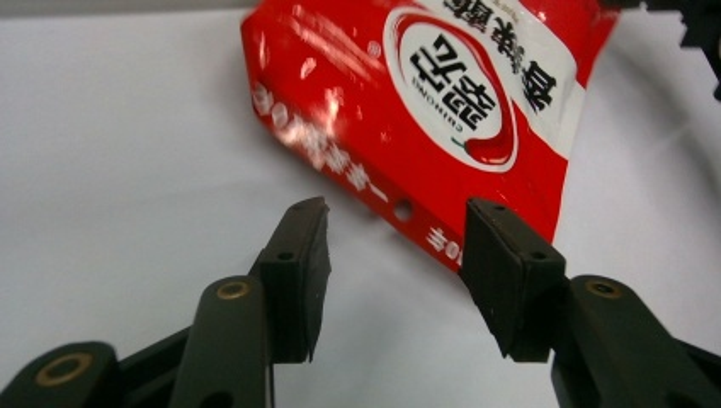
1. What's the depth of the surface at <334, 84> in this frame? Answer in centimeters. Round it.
13 cm
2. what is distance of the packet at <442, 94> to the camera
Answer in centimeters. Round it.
16 cm
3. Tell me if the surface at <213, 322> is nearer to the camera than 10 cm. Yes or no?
yes
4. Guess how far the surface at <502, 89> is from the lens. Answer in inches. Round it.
7 in
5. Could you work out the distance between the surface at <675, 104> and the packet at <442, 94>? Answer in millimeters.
274 mm
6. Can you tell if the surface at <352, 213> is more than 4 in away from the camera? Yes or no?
yes
